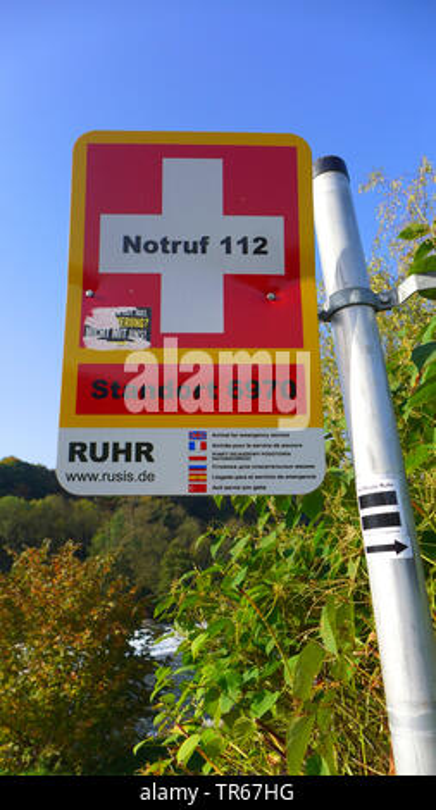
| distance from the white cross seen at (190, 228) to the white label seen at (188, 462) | 40.5 centimetres |
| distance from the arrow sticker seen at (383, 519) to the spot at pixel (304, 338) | 32.3 centimetres |
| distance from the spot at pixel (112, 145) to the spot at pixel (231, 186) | 22.6 centimetres |
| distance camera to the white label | 98.0 centimetres |
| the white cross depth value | 109.0 centimetres |
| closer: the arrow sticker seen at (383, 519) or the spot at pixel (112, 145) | the arrow sticker seen at (383, 519) |
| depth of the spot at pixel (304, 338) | 104.9 centimetres |
